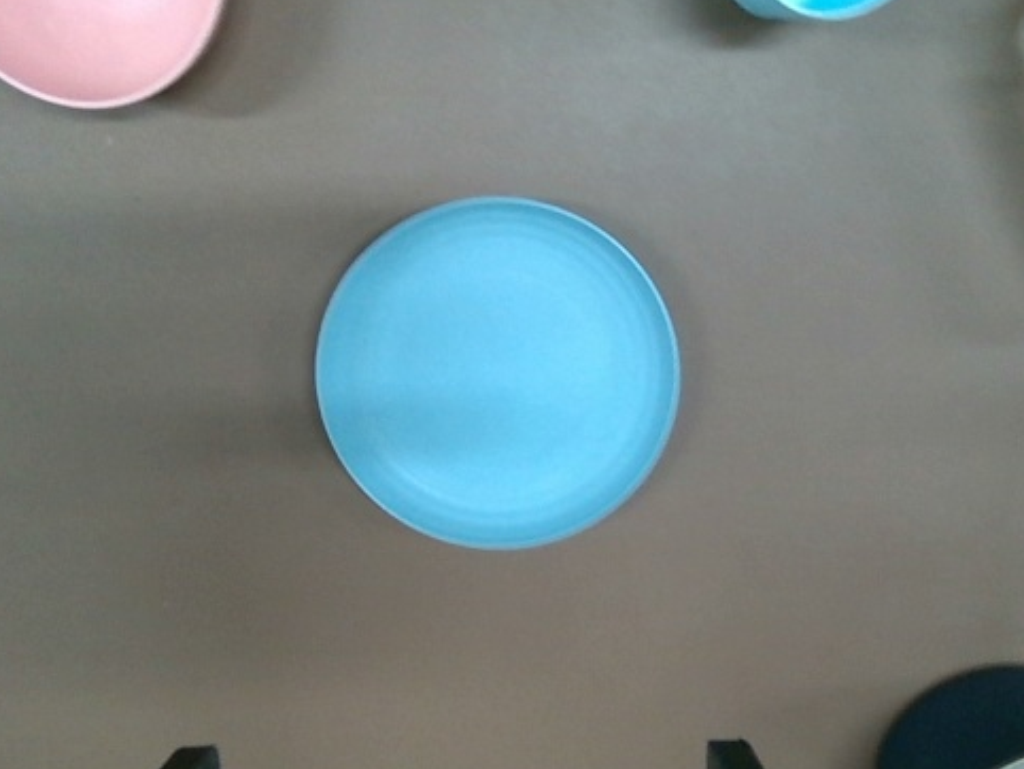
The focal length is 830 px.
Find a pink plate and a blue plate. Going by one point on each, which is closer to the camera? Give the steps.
Pink plate: pixel (88, 24), depth ≈ 40.0 cm
Blue plate: pixel (500, 374), depth ≈ 47.6 cm
Depths: 40.0 < 47.6
Closer: pink plate
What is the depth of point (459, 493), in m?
0.498
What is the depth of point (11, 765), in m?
0.572
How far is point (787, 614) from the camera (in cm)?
53.4
